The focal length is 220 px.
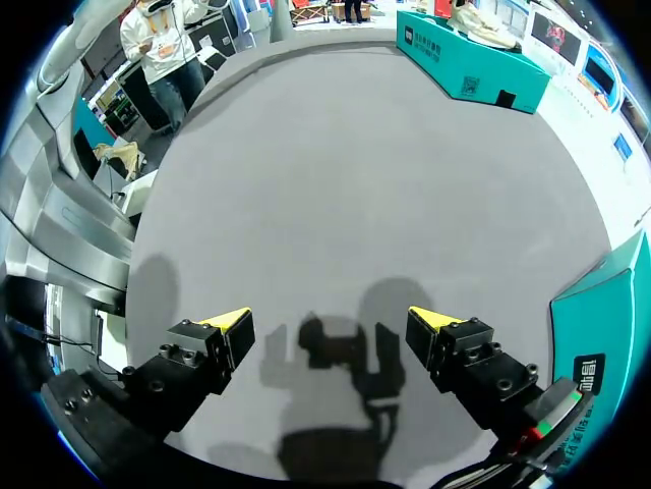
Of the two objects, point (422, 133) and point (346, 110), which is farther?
point (346, 110)

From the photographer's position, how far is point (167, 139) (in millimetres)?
1578

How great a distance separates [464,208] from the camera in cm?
22.5

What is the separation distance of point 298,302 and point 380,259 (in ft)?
0.305

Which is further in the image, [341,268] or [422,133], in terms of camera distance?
[422,133]

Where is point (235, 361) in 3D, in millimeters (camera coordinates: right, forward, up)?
(-43, 79, -58)

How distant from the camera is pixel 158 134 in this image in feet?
5.163

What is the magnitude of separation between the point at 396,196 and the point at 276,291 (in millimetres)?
171

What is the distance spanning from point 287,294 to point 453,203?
0.217 meters

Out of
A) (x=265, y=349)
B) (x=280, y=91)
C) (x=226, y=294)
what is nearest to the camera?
(x=265, y=349)

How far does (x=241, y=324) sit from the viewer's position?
0.092 metres

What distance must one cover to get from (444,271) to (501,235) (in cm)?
10.1

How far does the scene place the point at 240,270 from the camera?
225mm

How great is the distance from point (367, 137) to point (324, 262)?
0.628 feet

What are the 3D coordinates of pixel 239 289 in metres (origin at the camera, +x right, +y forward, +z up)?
(-0.099, 0.216, -0.061)

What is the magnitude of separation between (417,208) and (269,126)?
0.888 ft

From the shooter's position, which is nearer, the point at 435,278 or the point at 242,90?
the point at 435,278

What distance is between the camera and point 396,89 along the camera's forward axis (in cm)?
34.2

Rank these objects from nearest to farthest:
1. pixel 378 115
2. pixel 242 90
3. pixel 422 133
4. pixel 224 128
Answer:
pixel 422 133 < pixel 378 115 < pixel 224 128 < pixel 242 90

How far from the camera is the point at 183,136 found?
1.202 ft

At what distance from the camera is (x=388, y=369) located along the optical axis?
0.168 m

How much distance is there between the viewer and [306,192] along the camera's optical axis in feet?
0.844

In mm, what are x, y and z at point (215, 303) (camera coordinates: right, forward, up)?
(-131, 212, -78)
